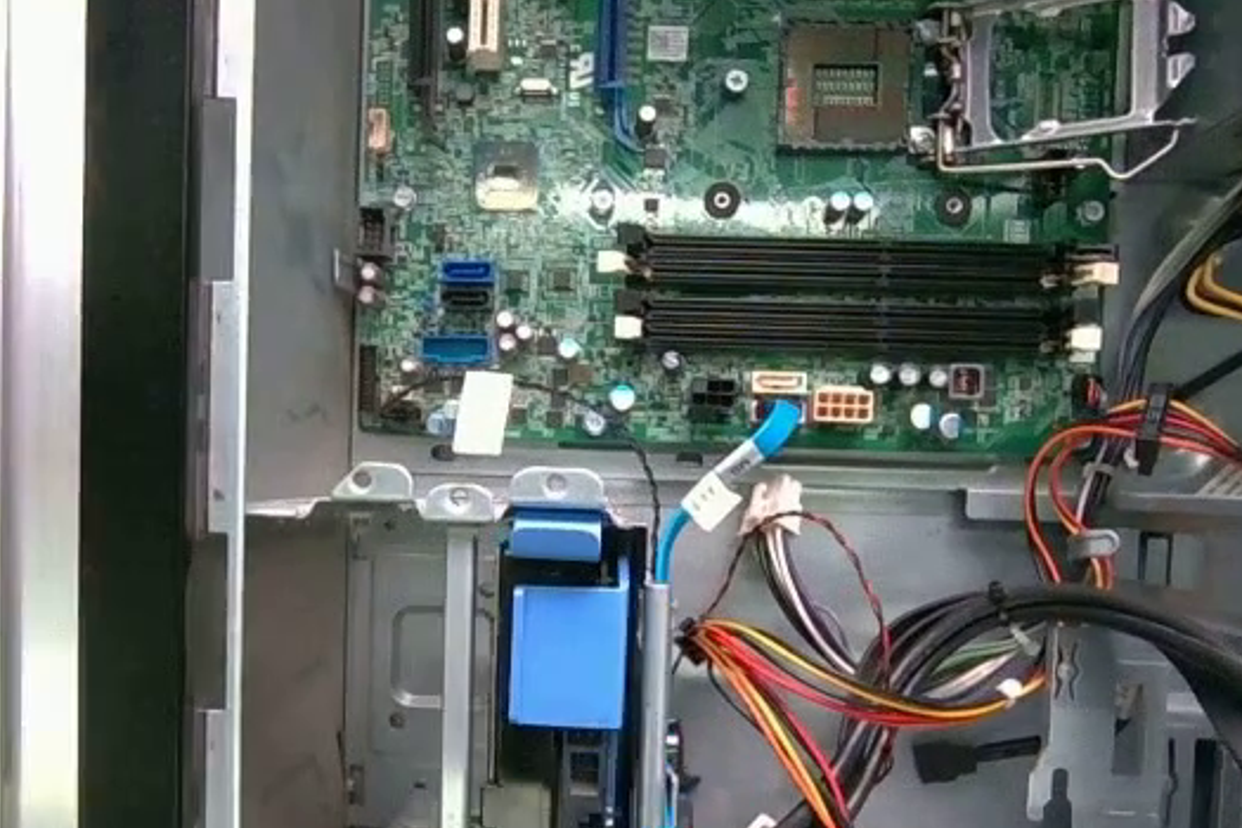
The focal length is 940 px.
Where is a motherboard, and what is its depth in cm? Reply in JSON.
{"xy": [663, 195], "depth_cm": 31.1}
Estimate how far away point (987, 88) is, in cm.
29.7
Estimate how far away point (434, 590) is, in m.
0.335
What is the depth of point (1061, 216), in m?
0.304
